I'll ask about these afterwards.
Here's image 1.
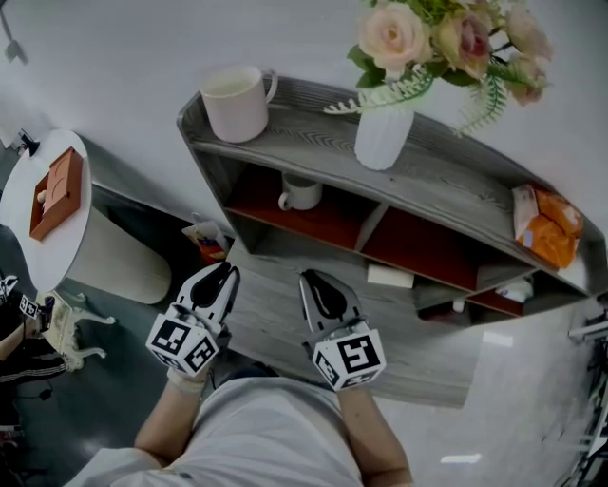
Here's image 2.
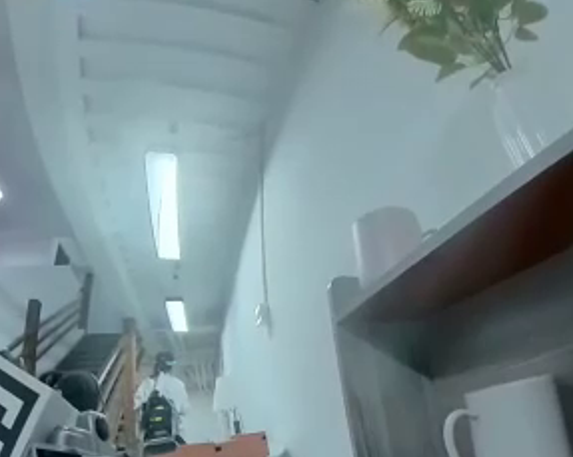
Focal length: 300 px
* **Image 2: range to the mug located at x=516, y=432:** 5.4 inches
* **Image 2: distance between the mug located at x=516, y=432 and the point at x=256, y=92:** 89.4 inches
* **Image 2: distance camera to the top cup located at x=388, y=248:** 12.3 inches
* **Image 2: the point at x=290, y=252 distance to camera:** 45.4 inches
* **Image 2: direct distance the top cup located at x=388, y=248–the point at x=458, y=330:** 5.4 inches
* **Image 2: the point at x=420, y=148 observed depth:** 18.6 inches
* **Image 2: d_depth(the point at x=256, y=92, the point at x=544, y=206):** 77.7 inches
